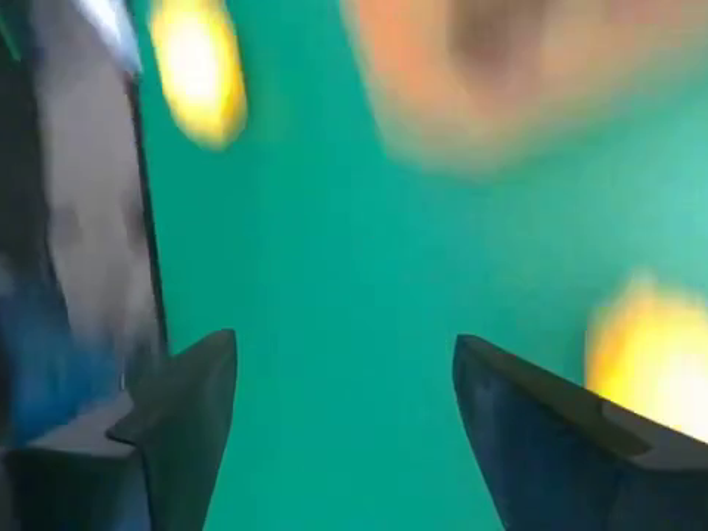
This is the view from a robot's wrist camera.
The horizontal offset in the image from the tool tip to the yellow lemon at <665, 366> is 11.1 centimeters to the right.
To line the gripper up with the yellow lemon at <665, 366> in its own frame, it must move 3.2 centimeters down.
